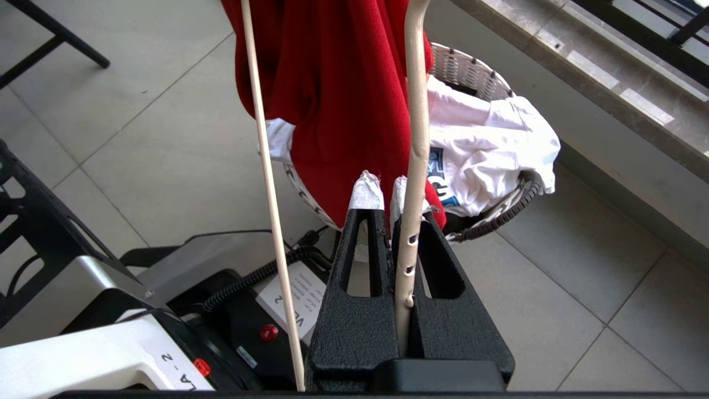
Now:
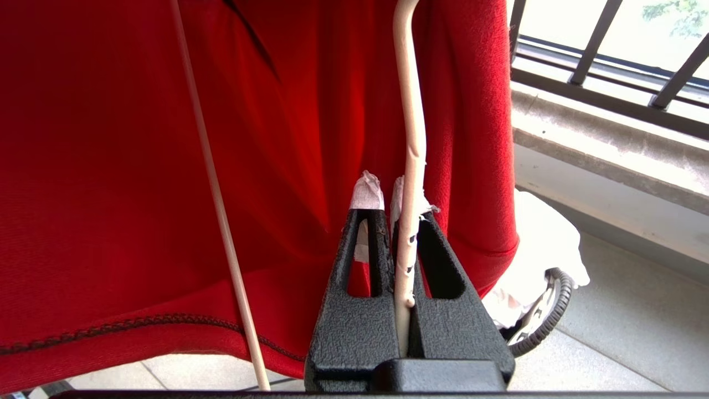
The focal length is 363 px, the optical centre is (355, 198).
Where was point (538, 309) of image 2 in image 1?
[503, 204]
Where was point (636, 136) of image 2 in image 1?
[642, 70]
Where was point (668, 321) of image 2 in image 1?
[601, 251]
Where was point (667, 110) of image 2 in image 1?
[682, 46]
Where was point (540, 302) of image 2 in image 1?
[506, 199]
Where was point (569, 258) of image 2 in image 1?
[545, 164]
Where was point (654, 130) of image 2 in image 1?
[661, 68]
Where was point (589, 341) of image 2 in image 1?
[531, 255]
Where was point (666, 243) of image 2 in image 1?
[626, 184]
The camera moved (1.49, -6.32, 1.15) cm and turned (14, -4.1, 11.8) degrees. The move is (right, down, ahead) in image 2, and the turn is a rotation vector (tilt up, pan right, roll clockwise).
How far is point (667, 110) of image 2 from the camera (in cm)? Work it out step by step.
In image 1: (682, 46)
Lens distortion: small
Without the rotation = (682, 46) rotated by (-14, 4.1, -11.8) degrees = (670, 73)
Parallax in y = 73 − 110 = -37 px
Pixels from centre = 73 − 198 = -125 px
Depth = (focal length × move down − pixels from centre × move ahead) / parallax = (363 × (-6.32) − (-125) × 1.15) / (-37) = (-2294.16 − (-143.75)) / (-37) = -2150.41 / (-37) = 58.1 cm
